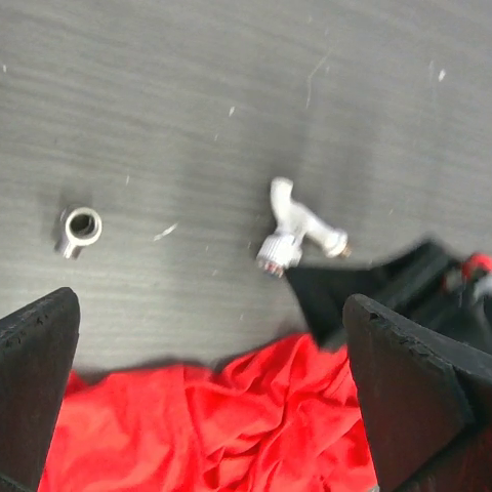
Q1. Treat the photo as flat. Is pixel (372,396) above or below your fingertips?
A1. below

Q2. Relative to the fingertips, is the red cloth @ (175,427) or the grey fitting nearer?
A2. the grey fitting

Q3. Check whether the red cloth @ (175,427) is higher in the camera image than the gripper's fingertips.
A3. no

